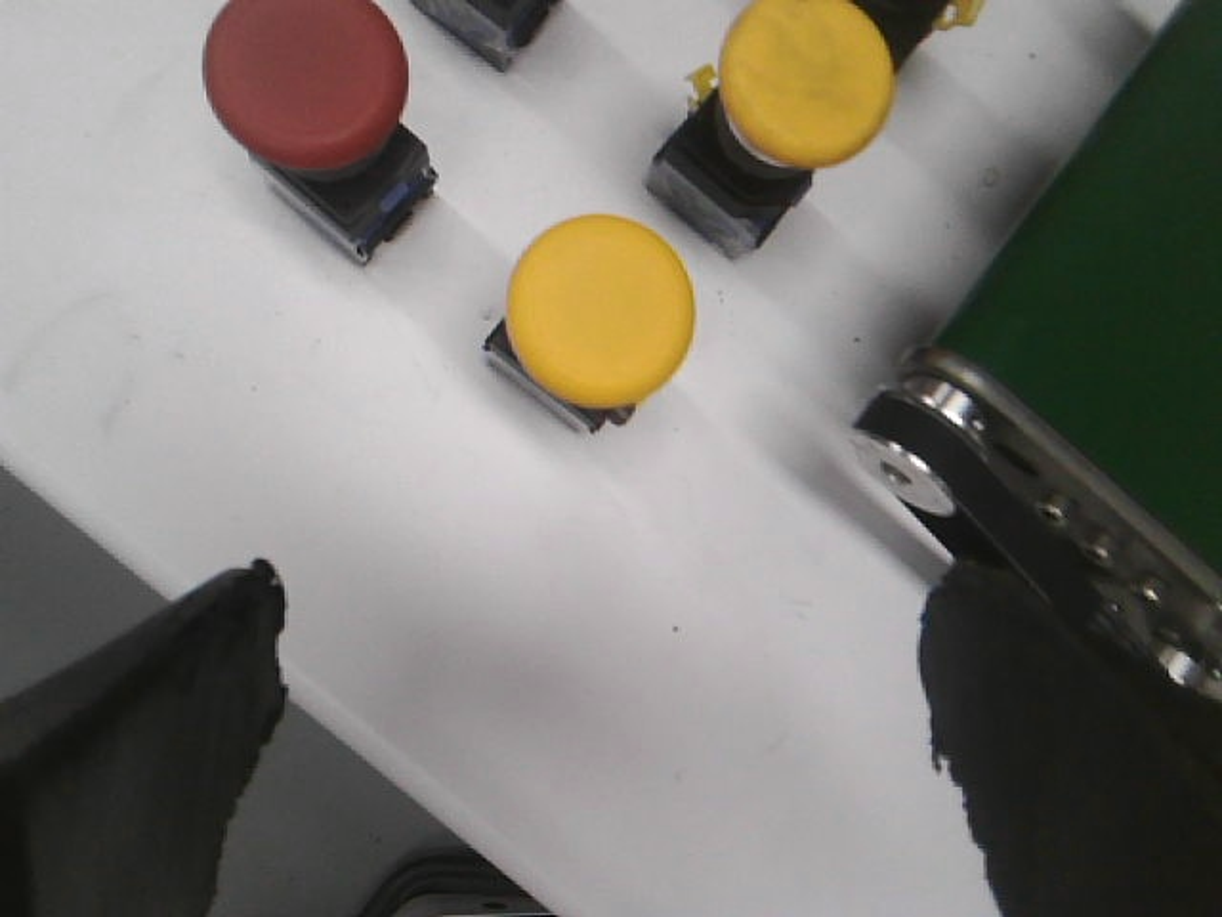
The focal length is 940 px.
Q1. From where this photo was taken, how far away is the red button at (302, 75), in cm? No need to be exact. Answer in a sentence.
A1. Relative to the camera, the red button at (302, 75) sits at a depth of 18 cm.

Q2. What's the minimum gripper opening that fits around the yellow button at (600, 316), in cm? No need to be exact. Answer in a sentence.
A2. The width of the yellow button at (600, 316) is 4 cm.

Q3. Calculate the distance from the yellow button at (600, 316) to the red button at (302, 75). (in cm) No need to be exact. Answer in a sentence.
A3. The Euclidean distance from the yellow button at (600, 316) to the red button at (302, 75) measures 7 cm.

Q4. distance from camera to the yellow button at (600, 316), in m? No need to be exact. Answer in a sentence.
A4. The depth of the yellow button at (600, 316) is 0.19 m.

